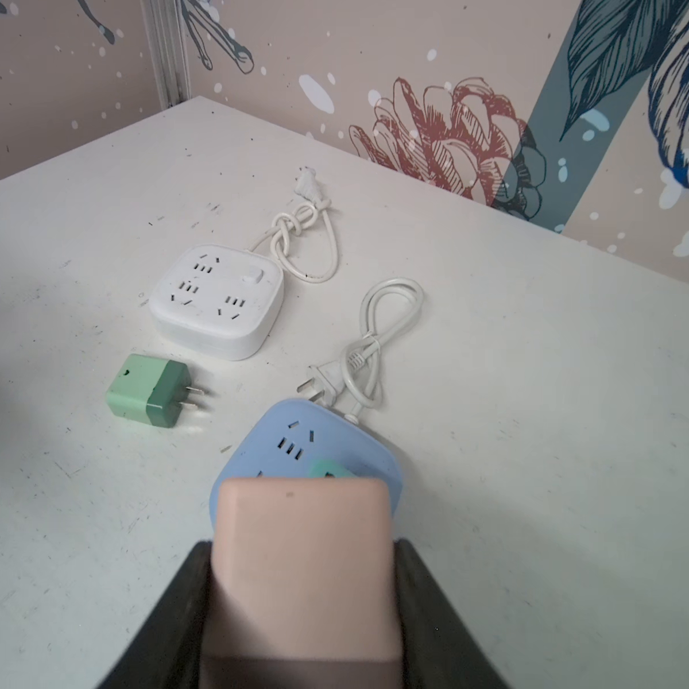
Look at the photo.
### Which side edge, right or left, would the plug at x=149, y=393 leave the frame through if it took the shortest horizontal path out?
a) right
b) left
b

### Suppose a hand presses on the camera-view right side of the plug and shoves it sideways; will the plug go toward the gripper or away from the gripper?
a) away from the gripper
b) toward the gripper
a

